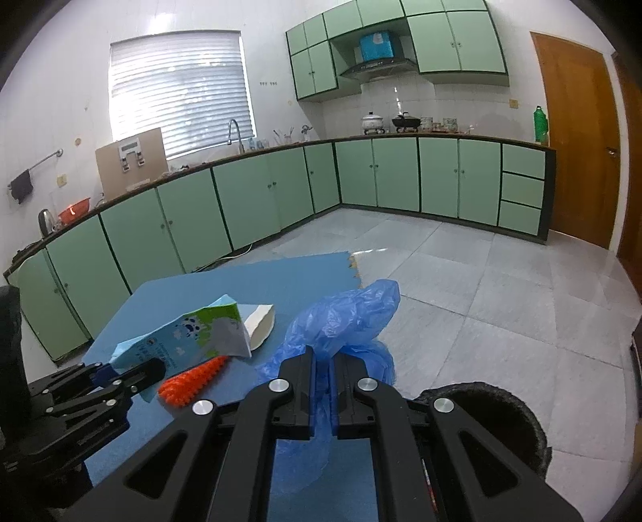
more distant: pixel (276, 390) or pixel (373, 108): Pixel (373, 108).
farther object (pixel (247, 296) | pixel (286, 133)): Pixel (286, 133).
depth order pixel (366, 180) vs pixel (222, 342) - farther: Pixel (366, 180).
